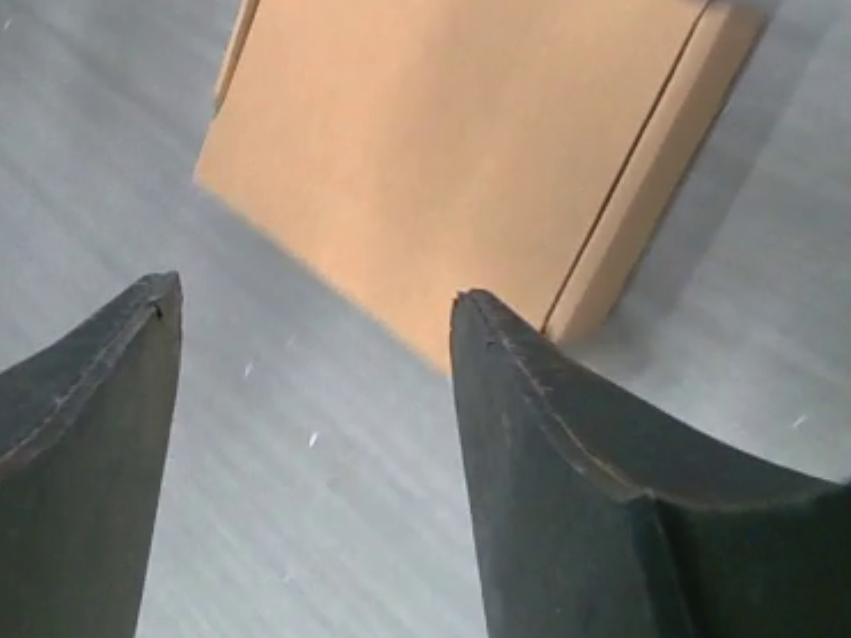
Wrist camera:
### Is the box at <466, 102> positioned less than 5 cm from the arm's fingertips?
Nope

